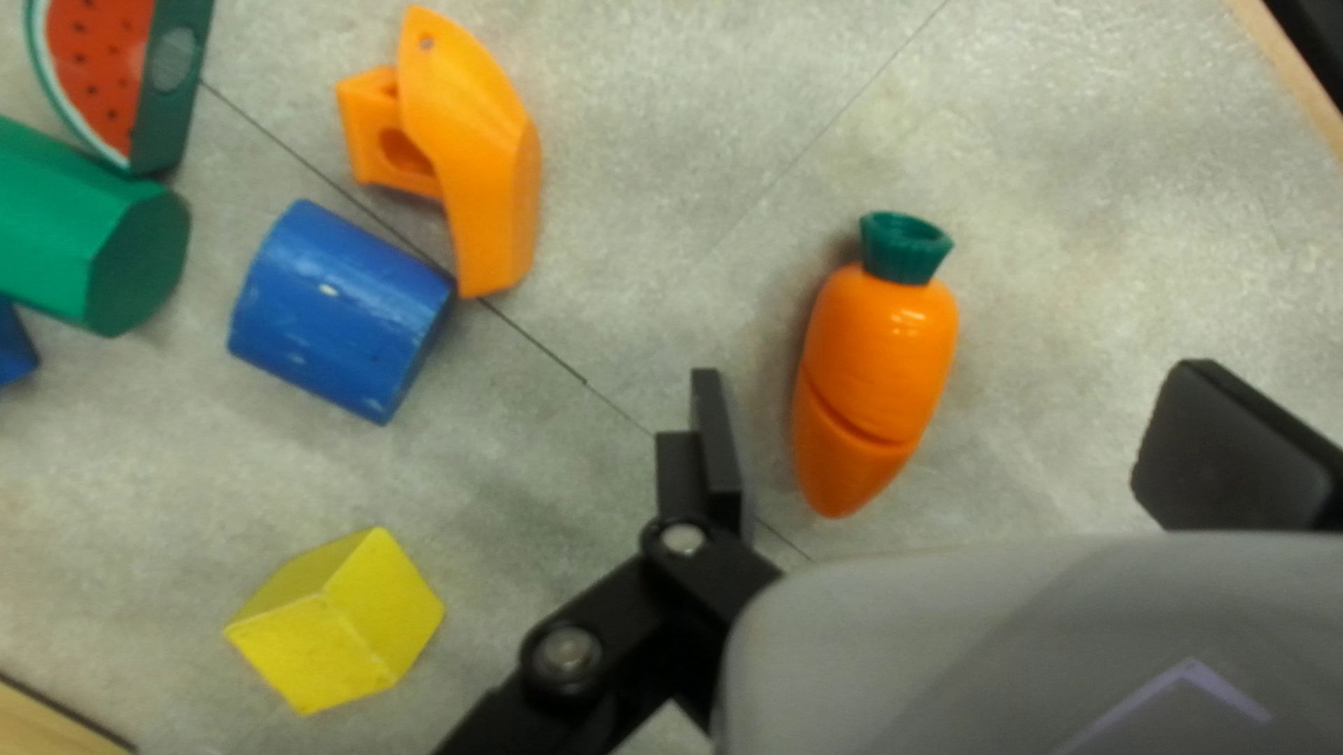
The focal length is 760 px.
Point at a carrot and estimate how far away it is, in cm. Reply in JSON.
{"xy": [878, 347], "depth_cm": 16.8}
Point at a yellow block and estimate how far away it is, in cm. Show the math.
Pixel: (333, 628)
Edge pixels: (287, 563), (396, 681)
Span in the image = √((396 - 287)² + (681 - 563)²) = 161 px
Real span ≈ 5.0 cm
Distance = focal length · real span / span in the image = 760 · 5.0 / 161 = 23.6 cm
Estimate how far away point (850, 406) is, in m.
0.174
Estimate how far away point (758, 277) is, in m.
0.193
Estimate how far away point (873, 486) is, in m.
0.190
